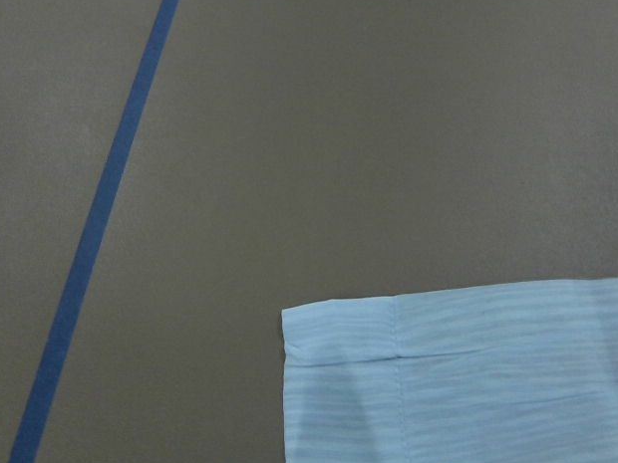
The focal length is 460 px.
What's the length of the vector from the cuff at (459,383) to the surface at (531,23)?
21.4 centimeters

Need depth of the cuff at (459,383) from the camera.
18.8 centimeters

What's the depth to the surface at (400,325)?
19.8 centimeters

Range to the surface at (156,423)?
18.3 centimeters

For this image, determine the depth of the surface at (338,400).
18.6 centimeters

